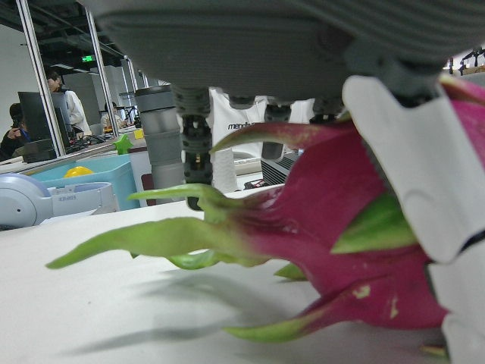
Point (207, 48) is 0.123 m above the table.
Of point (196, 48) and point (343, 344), point (343, 344) is lower.
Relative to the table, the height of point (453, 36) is 0.115 m.
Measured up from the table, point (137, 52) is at 0.125 m.
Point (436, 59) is 0.111 m above the table.
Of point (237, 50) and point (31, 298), point (237, 50) is higher.
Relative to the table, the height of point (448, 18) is 0.118 m.
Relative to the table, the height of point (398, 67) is 0.111 m.
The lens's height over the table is 0.111 m.
